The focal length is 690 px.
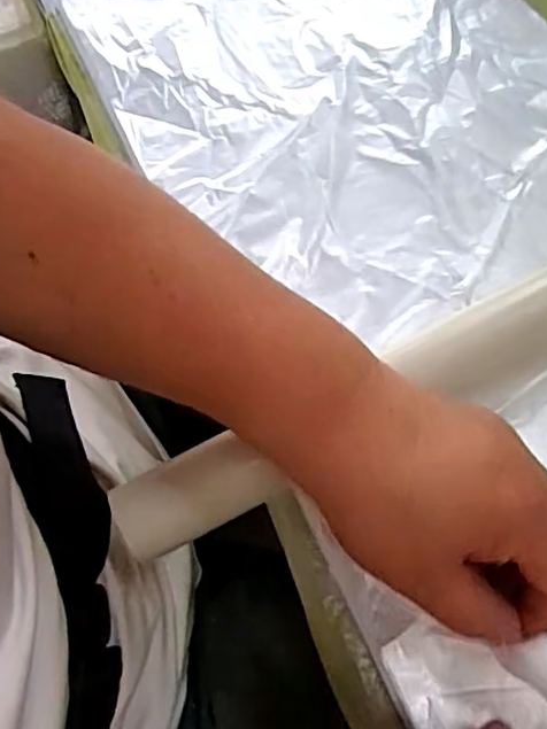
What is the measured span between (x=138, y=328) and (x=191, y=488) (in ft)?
0.307

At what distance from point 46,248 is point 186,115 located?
0.240 meters

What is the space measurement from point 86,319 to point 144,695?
193mm

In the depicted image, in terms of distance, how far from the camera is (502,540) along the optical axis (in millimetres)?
270

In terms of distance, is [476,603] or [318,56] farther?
[318,56]

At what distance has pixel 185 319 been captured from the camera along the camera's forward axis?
271 millimetres

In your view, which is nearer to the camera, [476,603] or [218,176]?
[476,603]

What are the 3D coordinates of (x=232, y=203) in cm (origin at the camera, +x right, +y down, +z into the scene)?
(-2.7, -10.7, 43.7)

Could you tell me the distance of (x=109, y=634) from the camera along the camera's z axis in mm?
333

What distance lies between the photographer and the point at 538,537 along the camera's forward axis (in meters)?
0.272

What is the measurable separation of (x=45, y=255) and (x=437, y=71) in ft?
1.064

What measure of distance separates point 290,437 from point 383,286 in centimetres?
16.9

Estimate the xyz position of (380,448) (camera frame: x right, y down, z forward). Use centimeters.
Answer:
(3.9, 2.9, 26.5)

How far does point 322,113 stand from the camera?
460mm

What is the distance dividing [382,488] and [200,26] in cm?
39.6

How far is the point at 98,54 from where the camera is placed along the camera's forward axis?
493 millimetres

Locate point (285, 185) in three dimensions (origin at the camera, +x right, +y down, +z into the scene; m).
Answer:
(0.007, -0.119, 0.441)

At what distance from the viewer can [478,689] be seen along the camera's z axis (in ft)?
1.063

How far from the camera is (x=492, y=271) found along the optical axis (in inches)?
16.03

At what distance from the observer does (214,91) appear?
0.475m
